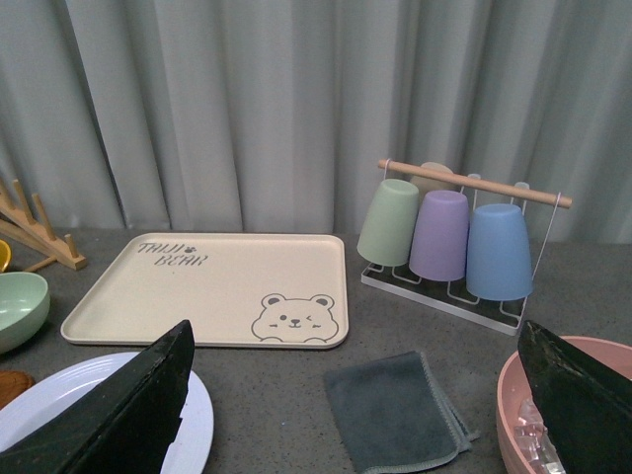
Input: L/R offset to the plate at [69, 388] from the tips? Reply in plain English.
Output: Probably 27.1 cm to the left.
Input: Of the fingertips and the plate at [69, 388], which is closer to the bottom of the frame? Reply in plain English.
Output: The plate at [69, 388] is nearer the bottom of the frame than the fingertips.
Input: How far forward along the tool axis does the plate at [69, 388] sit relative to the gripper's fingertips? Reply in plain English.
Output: About 20.3 cm.
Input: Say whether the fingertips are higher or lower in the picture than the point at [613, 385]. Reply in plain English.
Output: The fingertips are higher in the picture.
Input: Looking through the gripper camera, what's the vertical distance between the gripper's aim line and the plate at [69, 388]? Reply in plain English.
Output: Target offset 27.2 cm down.
